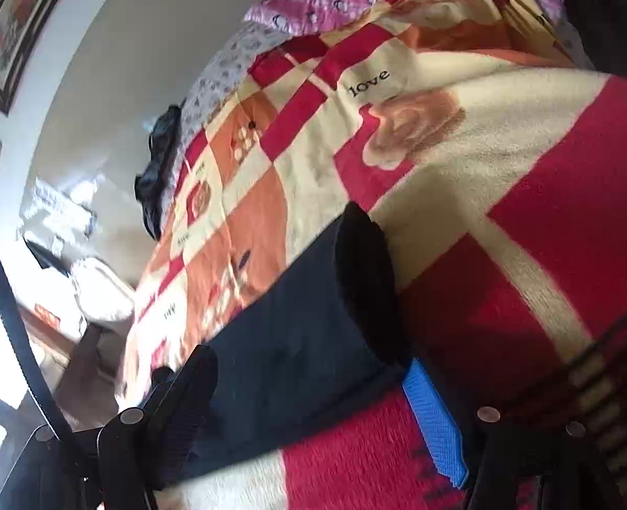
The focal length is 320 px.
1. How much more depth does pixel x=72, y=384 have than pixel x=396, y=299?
121.0 cm
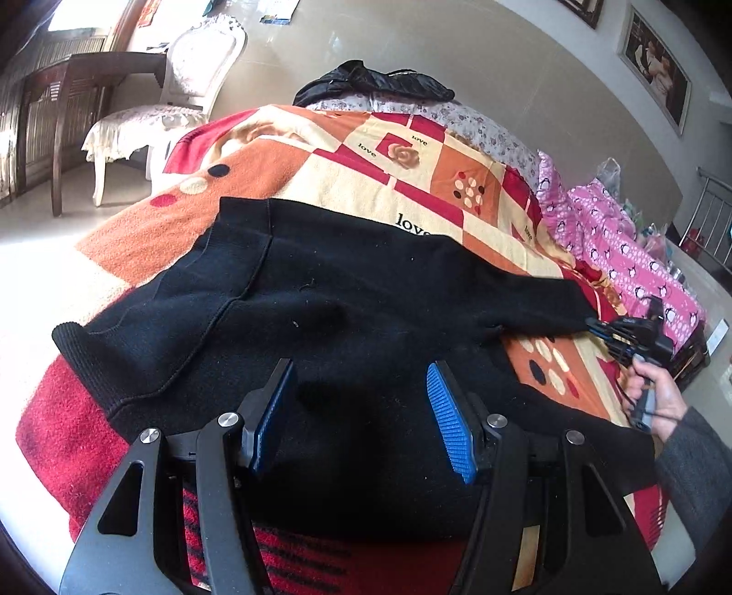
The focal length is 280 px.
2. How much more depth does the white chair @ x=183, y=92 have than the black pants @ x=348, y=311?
75.0 cm
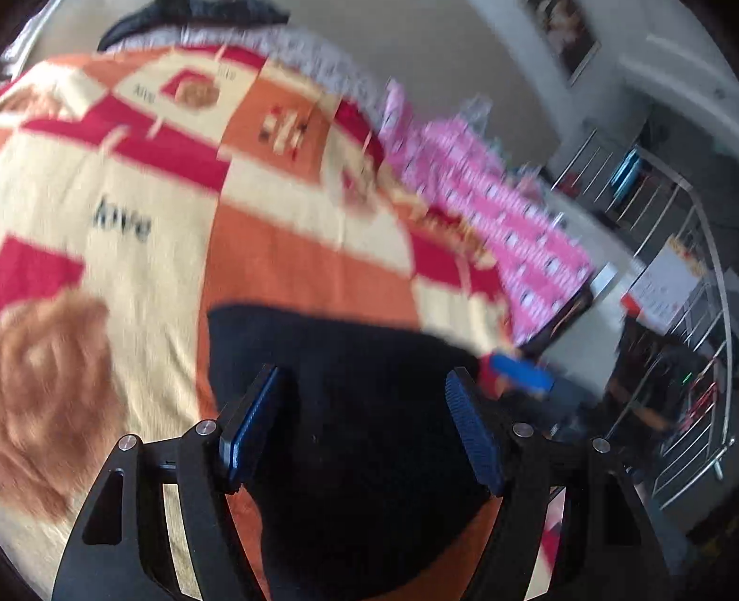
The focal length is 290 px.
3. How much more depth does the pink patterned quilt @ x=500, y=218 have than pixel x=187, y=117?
62.2 cm
